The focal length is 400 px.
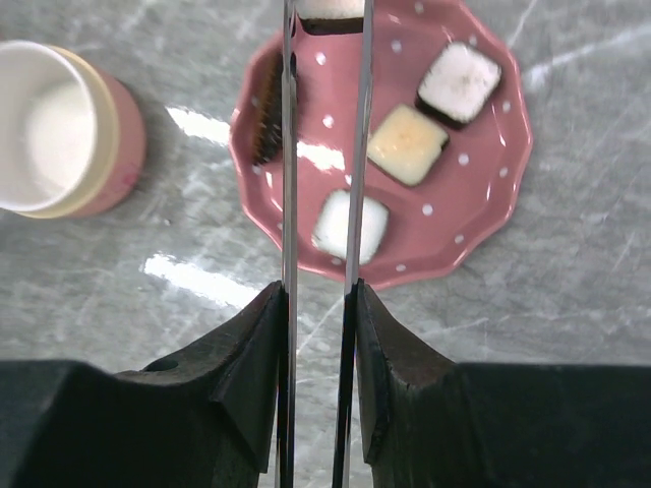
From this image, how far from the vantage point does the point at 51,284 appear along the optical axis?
0.323 meters

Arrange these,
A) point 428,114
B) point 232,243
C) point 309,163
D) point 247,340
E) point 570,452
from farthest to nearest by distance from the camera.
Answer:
point 232,243 → point 309,163 → point 428,114 → point 247,340 → point 570,452

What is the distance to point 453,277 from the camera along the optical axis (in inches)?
11.08

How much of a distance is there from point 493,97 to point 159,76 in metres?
0.243

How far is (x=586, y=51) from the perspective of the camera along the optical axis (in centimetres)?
26.2

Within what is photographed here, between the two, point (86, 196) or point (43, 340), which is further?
point (43, 340)

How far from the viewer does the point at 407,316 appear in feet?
0.942

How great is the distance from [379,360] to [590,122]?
267mm

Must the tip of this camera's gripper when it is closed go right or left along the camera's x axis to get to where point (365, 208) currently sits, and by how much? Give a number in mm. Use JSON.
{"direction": "right", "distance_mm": 26}

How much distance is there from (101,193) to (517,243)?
11.34 inches

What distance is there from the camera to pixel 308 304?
29.6 centimetres

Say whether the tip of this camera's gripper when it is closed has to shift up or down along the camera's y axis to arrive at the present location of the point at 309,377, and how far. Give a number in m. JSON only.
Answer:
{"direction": "down", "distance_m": 0.083}

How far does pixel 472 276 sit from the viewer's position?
0.280 meters

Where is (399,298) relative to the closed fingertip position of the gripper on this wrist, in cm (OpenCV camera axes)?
(5.3, 2.2, 13.8)

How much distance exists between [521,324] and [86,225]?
33.7 centimetres

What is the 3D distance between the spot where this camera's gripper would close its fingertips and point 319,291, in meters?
0.146

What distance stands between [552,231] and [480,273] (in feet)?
0.184

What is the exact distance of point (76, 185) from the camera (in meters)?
0.253

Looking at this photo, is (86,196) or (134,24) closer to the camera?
(86,196)

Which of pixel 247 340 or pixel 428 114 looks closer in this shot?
pixel 247 340

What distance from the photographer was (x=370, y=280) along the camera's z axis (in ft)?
0.880

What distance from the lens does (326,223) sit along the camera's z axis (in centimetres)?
25.5

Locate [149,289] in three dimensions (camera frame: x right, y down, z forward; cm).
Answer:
(-14.4, 3.7, 31.2)

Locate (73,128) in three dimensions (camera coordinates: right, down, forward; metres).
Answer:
(-0.196, -0.085, 0.298)

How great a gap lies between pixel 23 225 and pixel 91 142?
0.440 feet

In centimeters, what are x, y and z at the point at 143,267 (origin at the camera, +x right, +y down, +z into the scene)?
(-14.8, 2.0, 31.1)

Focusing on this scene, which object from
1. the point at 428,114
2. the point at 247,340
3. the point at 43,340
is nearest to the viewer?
the point at 247,340
